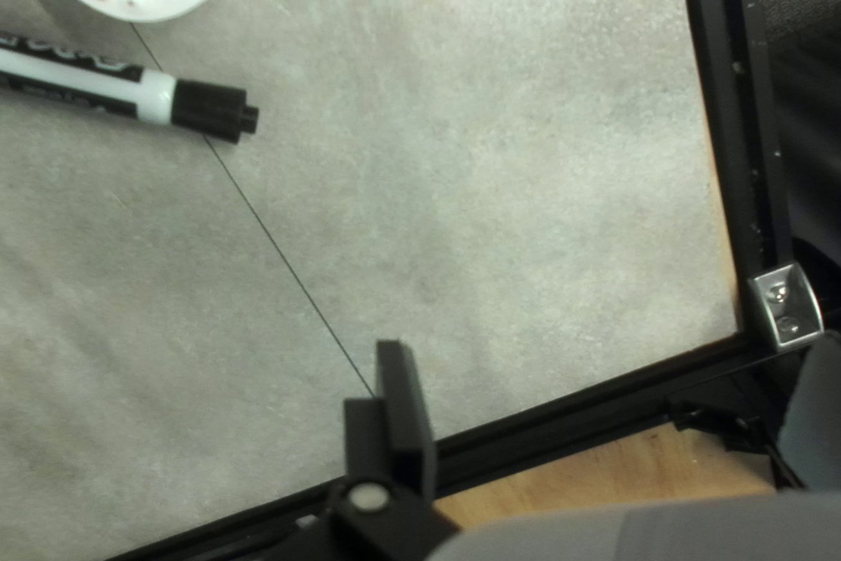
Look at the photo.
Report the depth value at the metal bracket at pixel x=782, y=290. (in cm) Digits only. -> 28.3
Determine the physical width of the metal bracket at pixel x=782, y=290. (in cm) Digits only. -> 2.1
